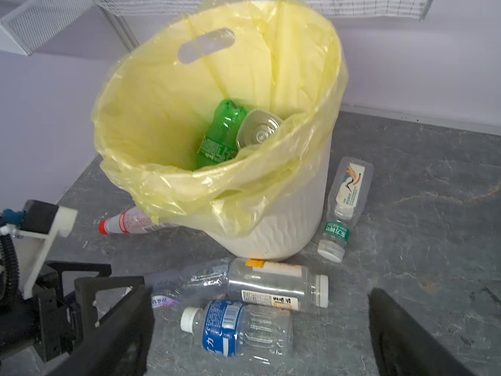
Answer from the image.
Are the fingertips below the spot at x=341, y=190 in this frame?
Yes.

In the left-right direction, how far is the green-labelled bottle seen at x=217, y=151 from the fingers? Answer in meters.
Just about 0.066 m left.

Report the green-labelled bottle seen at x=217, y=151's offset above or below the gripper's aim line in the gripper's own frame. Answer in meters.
Move 0.087 m down.

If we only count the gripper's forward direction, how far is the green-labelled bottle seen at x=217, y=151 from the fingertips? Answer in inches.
The green-labelled bottle seen at x=217, y=151 is 12.5 in ahead.

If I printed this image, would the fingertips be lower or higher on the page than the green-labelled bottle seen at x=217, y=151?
In the image, the fingertips appear lower than the green-labelled bottle seen at x=217, y=151.

